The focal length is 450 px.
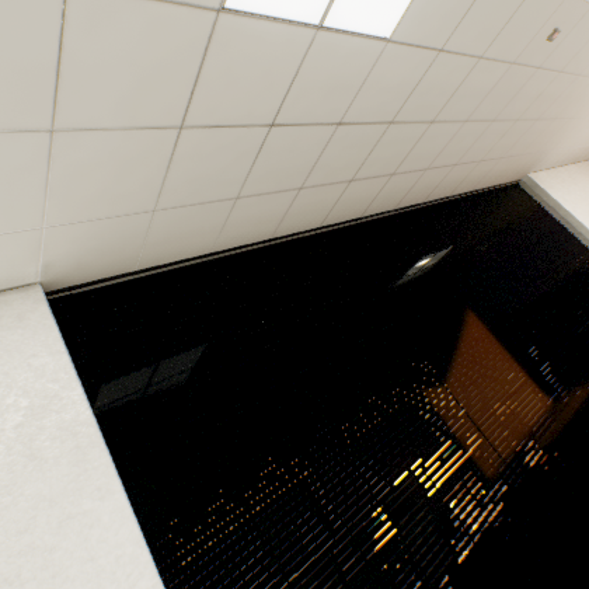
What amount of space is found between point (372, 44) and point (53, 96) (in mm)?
1443

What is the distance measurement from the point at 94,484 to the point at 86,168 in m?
1.20

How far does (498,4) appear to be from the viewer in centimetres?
234

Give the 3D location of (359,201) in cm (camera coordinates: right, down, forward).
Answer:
(51, -76, 348)

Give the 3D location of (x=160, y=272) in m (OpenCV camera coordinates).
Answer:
(-0.79, -0.15, 2.64)

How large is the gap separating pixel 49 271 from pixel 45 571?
1172 millimetres

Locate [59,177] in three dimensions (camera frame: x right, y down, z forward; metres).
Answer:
(-0.90, -0.46, 1.65)

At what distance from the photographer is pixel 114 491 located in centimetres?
179

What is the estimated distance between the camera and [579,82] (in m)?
4.16

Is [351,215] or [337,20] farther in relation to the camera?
[351,215]

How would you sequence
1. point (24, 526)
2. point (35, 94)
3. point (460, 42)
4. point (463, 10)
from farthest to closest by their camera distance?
point (460, 42) > point (463, 10) > point (24, 526) > point (35, 94)

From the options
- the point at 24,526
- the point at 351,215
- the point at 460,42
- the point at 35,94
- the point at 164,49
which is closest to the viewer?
the point at 35,94

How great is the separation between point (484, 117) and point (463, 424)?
2362 mm

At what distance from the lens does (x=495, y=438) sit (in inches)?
121

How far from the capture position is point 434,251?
13.4 feet

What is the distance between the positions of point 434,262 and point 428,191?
0.73m

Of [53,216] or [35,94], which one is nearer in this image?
[35,94]

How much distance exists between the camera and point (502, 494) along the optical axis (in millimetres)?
2835

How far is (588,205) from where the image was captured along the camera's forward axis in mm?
6201

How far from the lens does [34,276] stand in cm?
205

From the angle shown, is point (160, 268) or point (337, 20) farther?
point (160, 268)

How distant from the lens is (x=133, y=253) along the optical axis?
234 cm

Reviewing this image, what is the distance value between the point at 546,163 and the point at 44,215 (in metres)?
6.41
